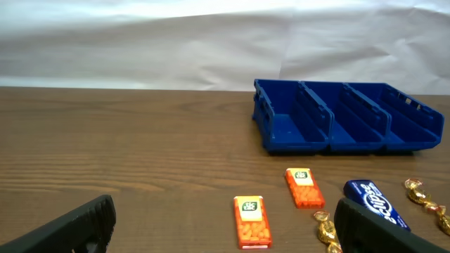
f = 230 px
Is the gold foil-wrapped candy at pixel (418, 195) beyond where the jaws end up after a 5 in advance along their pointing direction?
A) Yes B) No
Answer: A) Yes
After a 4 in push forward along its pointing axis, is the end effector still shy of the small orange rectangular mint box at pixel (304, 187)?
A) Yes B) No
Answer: A) Yes
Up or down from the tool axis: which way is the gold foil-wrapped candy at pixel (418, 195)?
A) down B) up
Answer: A) down
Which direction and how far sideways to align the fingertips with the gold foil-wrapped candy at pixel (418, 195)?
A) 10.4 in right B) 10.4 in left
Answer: A) 10.4 in right
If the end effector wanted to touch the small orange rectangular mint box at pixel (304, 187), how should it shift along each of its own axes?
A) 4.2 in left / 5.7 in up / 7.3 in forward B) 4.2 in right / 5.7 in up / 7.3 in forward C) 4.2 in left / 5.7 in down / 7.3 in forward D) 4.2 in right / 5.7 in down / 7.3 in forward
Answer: D) 4.2 in right / 5.7 in down / 7.3 in forward
